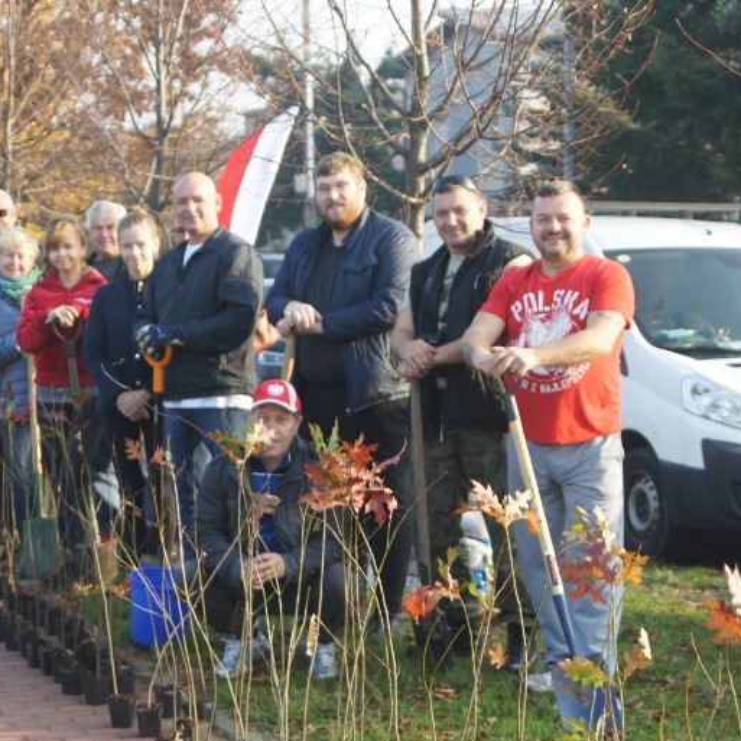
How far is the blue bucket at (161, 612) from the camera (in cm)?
739.1
